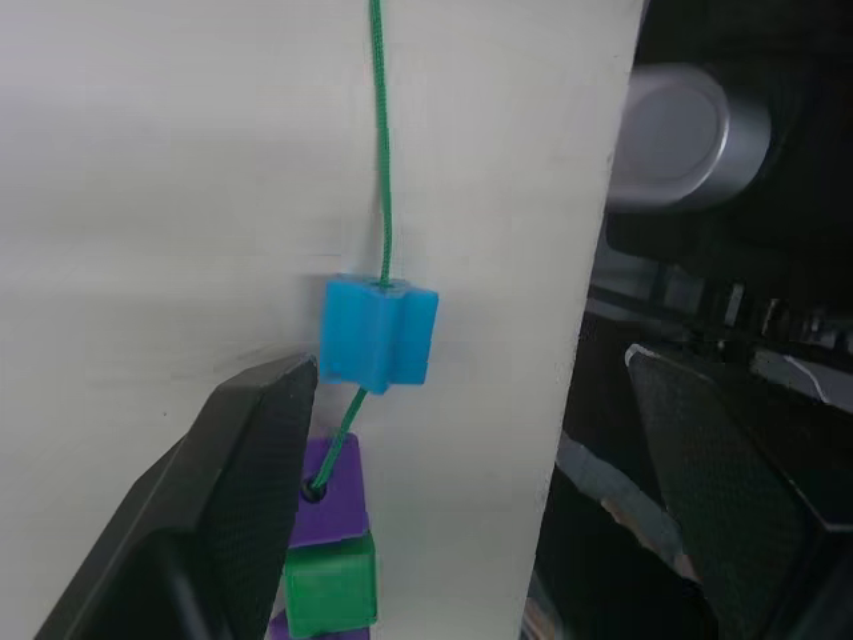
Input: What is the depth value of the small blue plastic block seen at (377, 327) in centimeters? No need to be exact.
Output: 11 cm
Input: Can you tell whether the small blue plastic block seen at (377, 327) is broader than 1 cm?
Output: yes
